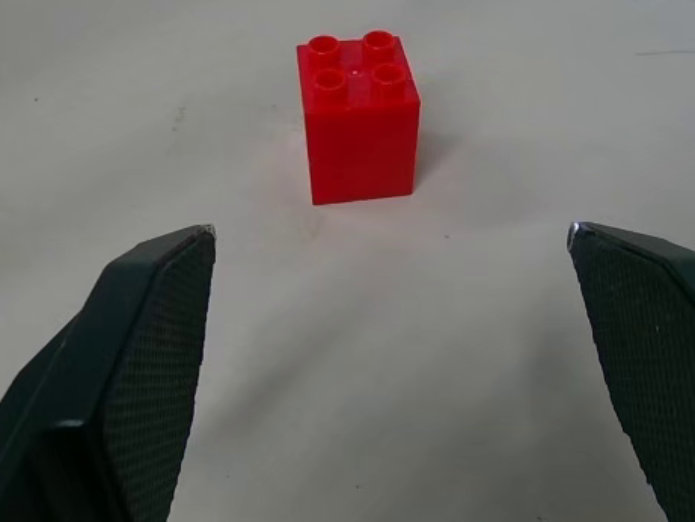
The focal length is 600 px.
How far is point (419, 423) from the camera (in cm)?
12.3
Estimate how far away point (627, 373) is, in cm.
8.4
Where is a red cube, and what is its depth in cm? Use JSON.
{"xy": [359, 116], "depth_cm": 15.4}
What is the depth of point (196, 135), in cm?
19.8
